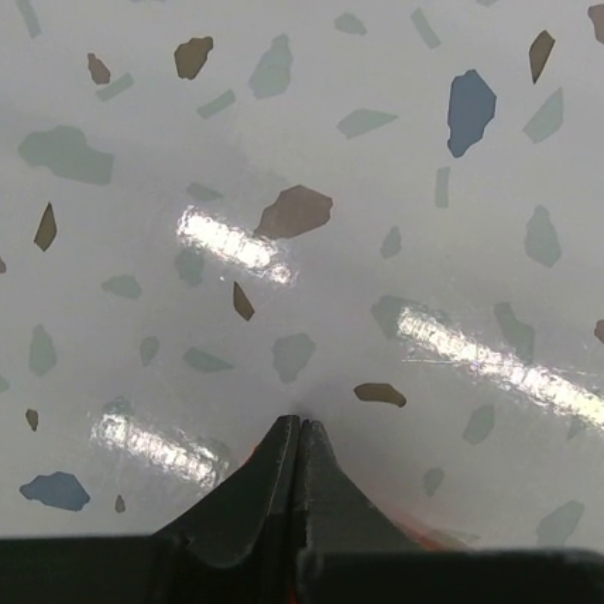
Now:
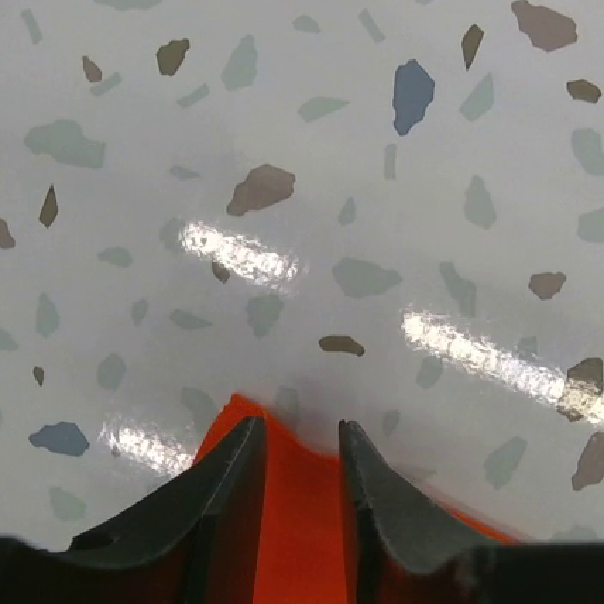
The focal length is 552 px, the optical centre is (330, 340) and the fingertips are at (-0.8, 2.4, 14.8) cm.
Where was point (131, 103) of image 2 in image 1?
[144, 110]
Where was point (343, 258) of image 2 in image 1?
[385, 296]
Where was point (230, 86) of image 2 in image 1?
[260, 94]
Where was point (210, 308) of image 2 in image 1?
[231, 348]
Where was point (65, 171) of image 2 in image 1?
[66, 186]
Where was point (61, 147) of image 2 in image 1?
[61, 158]
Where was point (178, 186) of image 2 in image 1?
[196, 208]
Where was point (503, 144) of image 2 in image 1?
[572, 171]
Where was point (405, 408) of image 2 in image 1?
[450, 466]
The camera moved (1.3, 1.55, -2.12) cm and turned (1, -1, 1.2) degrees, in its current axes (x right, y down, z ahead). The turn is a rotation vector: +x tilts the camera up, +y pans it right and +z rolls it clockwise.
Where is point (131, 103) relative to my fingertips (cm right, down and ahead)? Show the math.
Match in image 1: (144, 110)
Lens distortion: small
Corrected for the turn = (144, 110) rotated by (-1, 1, -1.2) degrees = (151, 126)
Shift in y = 126 - 103 = 23 px
Pixels from centre = 126 - 340 = -214 px
Depth = (focal length * move down - pixels from centre * move ahead) / shift = (552 * 1.55 - (-214) * (-2.12)) / 23 = (855.6 - 453.68) / 23 = 401.92 / 23 = 17.5 cm
Right of the camera = (x - centre x) * depth / focal length = (131 - 330) * 17.5 / 552 = -6.3 cm
Down from the camera = (y - centre y) * depth / focal length = (103 - 340) * 17.5 / 552 = -7.5 cm
From the fingertips = (right, down, depth) - fingertips = (-6.3, -7.5, 17.5) - (-0.8, 2.4, 14.8) = (-5.5, -9.9, 2.7) cm
Between the fingers? no
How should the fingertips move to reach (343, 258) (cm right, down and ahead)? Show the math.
Match in image 1: (385, 296)
Lens distortion: small
Corrected for the turn = (385, 296) rotated by (-1, 1, -1.2) degrees = (394, 304)
Shift in x = 394 - 343 = 51 px
Pixels from centre = 394 - 330 = 64 px
Depth = (focal length * move right - pixels from centre * move ahead) / shift = (552 * 1.3 - 64 * (-2.12)) / 51 = (717.6 - (-135.68)) / 51 = 853.28 / 51 = 16.7 cm
Right of the camera = (x - centre x) * depth / focal length = (343 - 330) * 16.7 / 552 = 0.4 cm
Down from the camera = (y - centre y) * depth / focal length = (258 - 340) * 16.7 / 552 = -2.5 cm
From the fingertips = (right, down, depth) - fingertips = (0.4, -2.5, 16.7) - (-0.8, 2.4, 14.8) = (1.2, -4.9, 1.9) cm
Between the fingers? no
